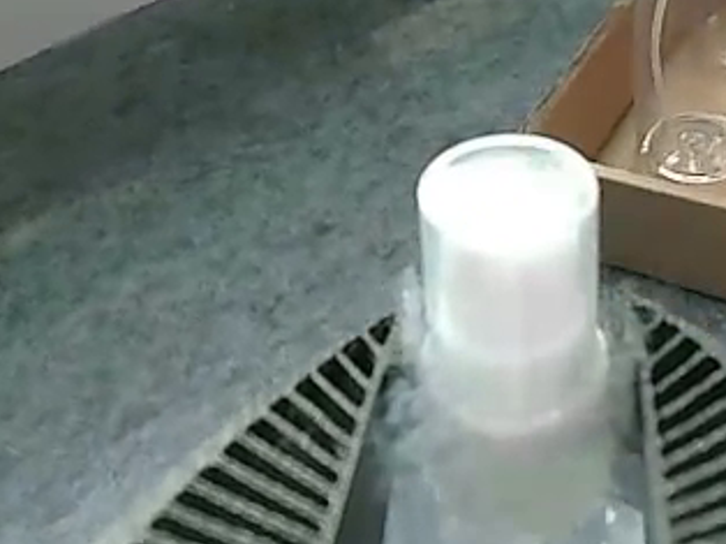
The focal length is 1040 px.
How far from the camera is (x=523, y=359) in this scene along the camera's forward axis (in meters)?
0.11

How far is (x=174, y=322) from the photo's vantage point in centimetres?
35.0

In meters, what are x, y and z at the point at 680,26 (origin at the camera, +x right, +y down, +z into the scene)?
(0.100, -0.077, 0.315)

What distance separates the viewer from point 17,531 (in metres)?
0.31

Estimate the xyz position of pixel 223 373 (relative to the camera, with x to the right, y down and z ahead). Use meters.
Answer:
(-0.042, 0.030, 0.331)

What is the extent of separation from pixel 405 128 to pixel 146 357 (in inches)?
4.90

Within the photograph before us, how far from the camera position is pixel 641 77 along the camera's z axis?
1.161ft

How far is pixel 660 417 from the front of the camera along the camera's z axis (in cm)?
9.9

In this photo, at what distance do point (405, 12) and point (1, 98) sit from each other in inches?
6.85

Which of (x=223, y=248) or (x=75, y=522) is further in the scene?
(x=223, y=248)

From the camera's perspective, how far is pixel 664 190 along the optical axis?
0.28 m

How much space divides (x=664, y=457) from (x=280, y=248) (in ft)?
0.90

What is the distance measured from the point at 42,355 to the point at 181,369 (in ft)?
0.16

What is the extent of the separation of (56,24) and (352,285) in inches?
8.58

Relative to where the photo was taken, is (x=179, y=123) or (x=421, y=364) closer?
(x=421, y=364)

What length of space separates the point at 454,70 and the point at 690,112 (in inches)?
3.83

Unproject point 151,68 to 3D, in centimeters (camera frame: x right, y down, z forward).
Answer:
(-8.9, -8.7, 45.1)

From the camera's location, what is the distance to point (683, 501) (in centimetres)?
8.9

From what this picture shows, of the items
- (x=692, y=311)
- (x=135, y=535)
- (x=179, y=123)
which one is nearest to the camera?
(x=135, y=535)

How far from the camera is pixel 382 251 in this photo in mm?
351

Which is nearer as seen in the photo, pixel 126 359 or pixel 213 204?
pixel 126 359

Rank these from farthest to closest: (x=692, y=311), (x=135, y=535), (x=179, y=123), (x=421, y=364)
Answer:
(x=179, y=123) → (x=692, y=311) → (x=421, y=364) → (x=135, y=535)

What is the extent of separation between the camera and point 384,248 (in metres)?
0.35
